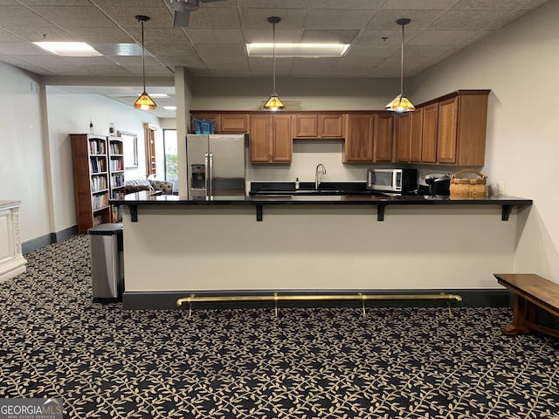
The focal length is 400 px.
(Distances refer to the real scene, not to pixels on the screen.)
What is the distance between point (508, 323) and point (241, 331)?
2.28 metres

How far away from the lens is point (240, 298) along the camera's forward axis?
3666 mm

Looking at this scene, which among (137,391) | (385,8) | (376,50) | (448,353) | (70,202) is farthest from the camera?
(70,202)

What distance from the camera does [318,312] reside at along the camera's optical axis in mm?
3695

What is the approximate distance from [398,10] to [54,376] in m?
3.96

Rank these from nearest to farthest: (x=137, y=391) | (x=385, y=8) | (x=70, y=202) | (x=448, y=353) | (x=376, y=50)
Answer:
1. (x=137, y=391)
2. (x=448, y=353)
3. (x=385, y=8)
4. (x=376, y=50)
5. (x=70, y=202)

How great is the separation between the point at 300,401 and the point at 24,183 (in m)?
5.59

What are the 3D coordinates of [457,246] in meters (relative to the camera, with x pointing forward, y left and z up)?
(3.82, -1.69, -0.35)

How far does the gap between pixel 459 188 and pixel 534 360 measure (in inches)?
66.5

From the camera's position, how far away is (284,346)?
3014 mm

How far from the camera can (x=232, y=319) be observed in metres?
3.54

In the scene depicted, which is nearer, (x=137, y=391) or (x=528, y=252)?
(x=137, y=391)

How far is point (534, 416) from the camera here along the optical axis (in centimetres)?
218

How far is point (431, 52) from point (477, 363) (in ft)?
12.5

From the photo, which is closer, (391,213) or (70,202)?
(391,213)

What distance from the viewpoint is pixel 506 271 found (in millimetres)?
3844

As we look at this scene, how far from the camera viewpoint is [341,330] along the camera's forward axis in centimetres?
329

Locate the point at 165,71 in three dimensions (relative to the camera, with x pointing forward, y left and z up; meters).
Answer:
(6.15, 1.75, 2.12)

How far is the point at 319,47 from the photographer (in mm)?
5043

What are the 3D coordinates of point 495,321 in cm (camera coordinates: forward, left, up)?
(348, -188, -97)

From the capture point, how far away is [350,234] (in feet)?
12.5

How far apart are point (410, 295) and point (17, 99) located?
19.7 ft

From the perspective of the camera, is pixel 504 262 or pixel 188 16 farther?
pixel 504 262
